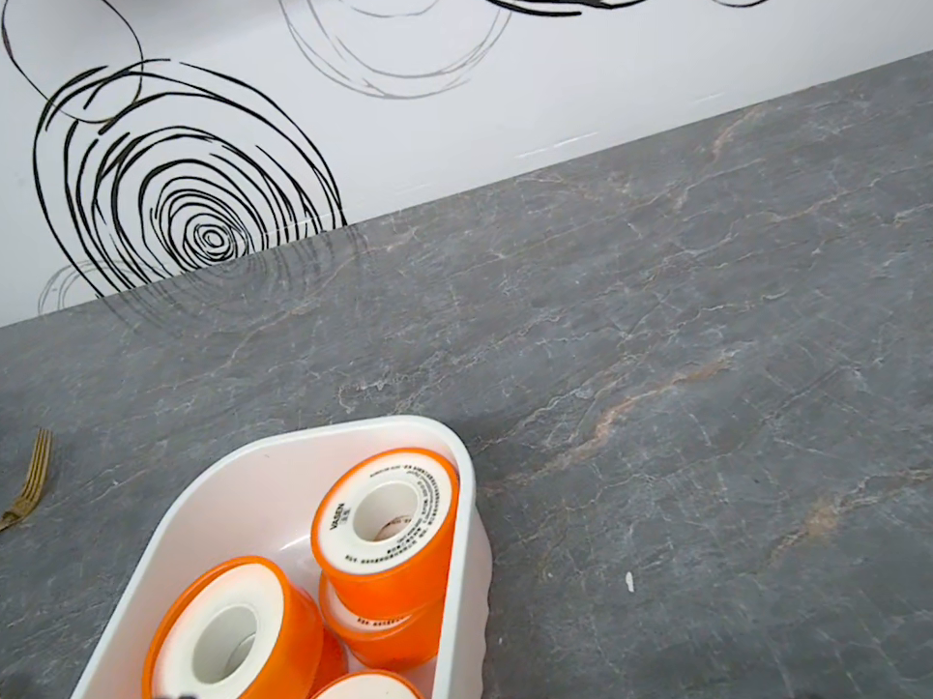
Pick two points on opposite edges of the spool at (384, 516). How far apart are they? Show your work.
Real span ≈ 7.3 cm
Endpoints: (372, 620), (392, 450)
Span in pixels = √((392 - 372)² + (620 - 450)²) = 171 px
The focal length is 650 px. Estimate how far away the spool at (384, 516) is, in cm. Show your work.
Depth = focal length · real span / span in pixels = 650 · 7.3 / 171 = 27.7 cm
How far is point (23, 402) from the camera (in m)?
0.597
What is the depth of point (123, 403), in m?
0.536
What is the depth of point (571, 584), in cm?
29.5
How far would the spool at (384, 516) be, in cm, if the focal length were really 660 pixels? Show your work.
Depth = focal length · real span / span in pixels = 660 · 7.3 / 171 = 28.2 cm
